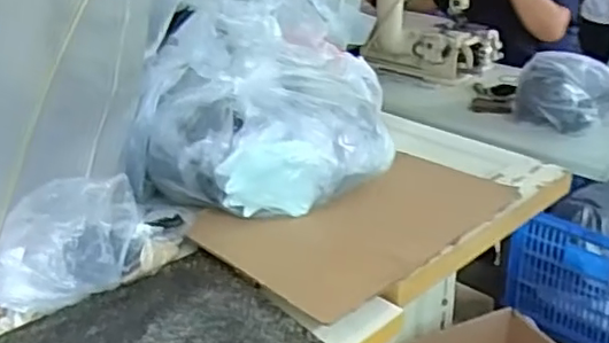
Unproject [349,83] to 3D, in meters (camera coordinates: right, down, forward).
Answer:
(0.088, -0.171, 1.298)

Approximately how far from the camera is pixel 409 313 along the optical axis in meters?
1.401

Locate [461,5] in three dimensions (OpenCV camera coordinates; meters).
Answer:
(0.426, -0.453, 1.826)

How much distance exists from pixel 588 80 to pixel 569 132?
0.127 metres

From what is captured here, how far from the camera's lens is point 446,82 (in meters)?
1.827

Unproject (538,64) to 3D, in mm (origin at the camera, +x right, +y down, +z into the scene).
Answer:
(536, -245, 1546)

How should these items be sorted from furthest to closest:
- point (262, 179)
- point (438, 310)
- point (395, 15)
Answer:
1. point (395, 15)
2. point (438, 310)
3. point (262, 179)

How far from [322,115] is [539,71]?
2.192ft

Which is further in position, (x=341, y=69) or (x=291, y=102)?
(x=341, y=69)

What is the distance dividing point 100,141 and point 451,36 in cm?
108.3

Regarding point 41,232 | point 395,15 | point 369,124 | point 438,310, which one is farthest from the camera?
point 395,15

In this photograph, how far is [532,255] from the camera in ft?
5.065

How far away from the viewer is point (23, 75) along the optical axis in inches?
39.83

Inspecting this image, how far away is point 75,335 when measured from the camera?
35.90 inches

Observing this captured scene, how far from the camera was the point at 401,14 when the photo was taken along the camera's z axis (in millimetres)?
1802

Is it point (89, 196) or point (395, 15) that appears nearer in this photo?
point (89, 196)

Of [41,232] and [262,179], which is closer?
[41,232]

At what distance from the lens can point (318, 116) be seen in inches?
44.48

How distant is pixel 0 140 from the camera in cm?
100.7

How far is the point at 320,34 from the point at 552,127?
636mm

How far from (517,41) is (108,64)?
4.294 ft

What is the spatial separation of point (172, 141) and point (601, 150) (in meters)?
0.941

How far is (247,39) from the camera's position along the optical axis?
1.216 metres
